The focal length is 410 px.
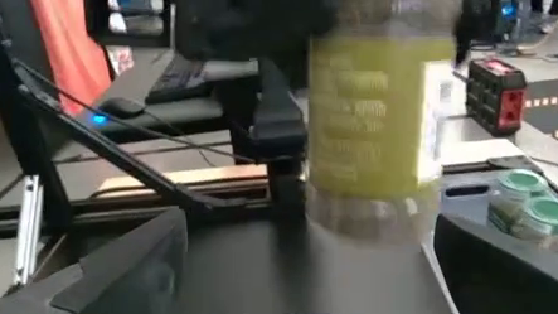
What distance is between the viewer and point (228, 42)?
0.502 feet

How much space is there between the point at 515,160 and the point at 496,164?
1.31 inches

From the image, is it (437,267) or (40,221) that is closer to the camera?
(437,267)

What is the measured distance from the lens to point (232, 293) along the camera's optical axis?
49.7 cm

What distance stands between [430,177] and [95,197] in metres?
0.686

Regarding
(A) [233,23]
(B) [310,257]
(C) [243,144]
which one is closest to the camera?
(A) [233,23]

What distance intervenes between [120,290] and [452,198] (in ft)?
1.735

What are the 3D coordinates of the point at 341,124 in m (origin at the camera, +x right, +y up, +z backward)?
(0.017, 0.009, -0.113)

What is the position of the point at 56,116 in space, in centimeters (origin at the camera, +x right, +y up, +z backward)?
(-30.5, 5.5, -55.4)

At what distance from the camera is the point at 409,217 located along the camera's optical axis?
0.116 meters

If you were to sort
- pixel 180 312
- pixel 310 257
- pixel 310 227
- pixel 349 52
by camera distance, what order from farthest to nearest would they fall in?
pixel 310 227 > pixel 310 257 > pixel 180 312 > pixel 349 52

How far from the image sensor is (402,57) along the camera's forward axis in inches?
4.17

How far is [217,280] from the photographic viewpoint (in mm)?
519

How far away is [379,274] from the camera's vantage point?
499mm

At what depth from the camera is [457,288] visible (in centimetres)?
9.5

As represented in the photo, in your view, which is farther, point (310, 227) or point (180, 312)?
point (310, 227)

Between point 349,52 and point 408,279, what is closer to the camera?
point 349,52

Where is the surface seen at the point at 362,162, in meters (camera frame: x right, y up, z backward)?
(0.023, -0.001, -0.112)

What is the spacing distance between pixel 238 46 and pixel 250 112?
77.6 centimetres

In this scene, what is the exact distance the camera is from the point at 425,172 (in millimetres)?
114

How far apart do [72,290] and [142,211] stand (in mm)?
643

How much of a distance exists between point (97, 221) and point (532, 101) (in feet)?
10.320

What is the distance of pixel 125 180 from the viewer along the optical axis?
0.755m
